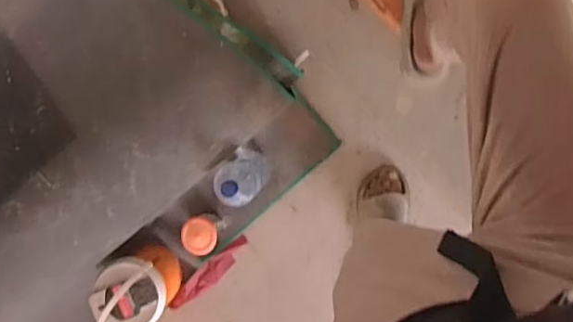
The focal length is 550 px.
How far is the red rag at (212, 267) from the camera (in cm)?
130.8
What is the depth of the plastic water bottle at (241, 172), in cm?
116.8
